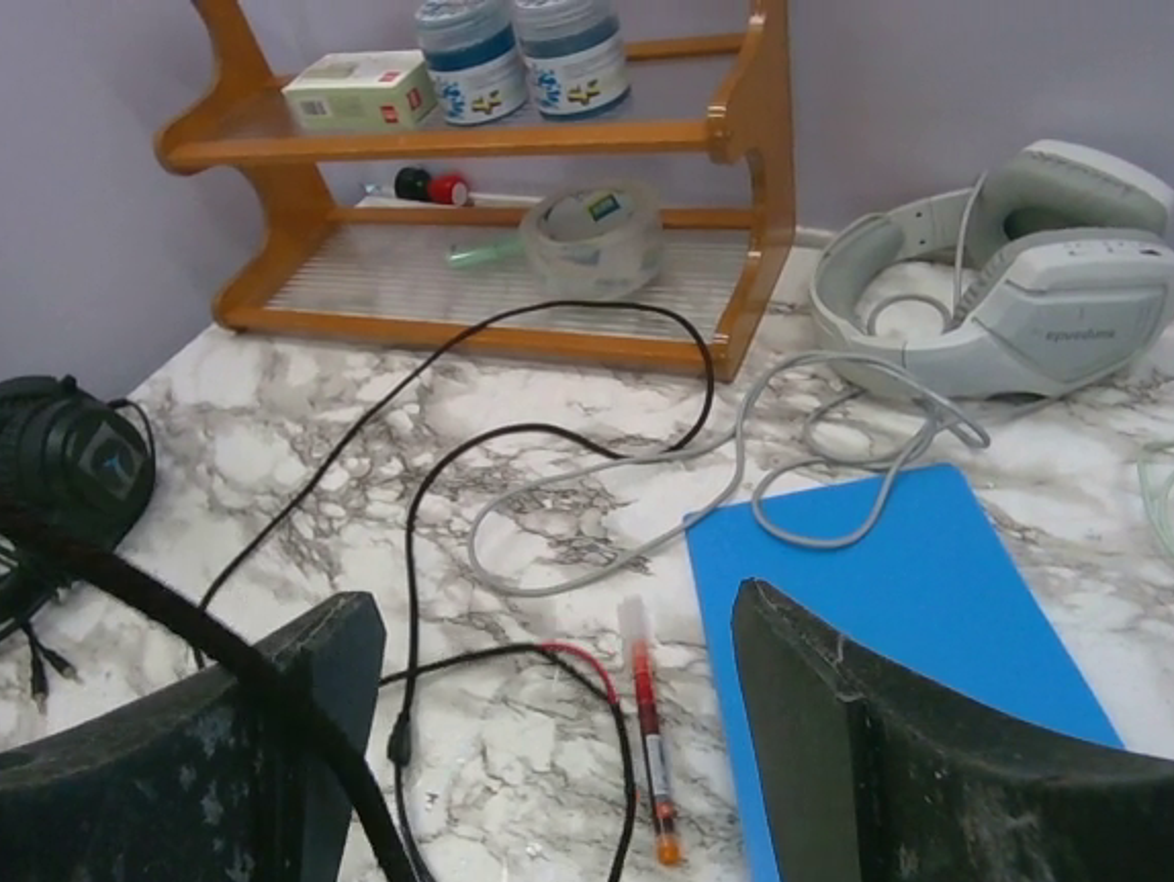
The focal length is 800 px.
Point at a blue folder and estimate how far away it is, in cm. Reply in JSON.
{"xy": [931, 592], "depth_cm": 40.4}
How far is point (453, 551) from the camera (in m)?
0.514
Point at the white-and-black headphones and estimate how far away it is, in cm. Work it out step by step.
Position in the image: (1080, 285)
Opposite edges: (855, 353), (1170, 216)
Size in the image = √((1170 − 855)² + (353 − 216)²) = 344 px
Physical size ≈ 19.3 cm
Distance from the camera = focal length × physical size / size in the image = 800 × 19.3 / 344 = 44.9 cm
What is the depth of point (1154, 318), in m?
0.436
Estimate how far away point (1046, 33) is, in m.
0.472
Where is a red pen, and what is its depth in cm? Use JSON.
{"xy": [630, 608], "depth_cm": 45.1}
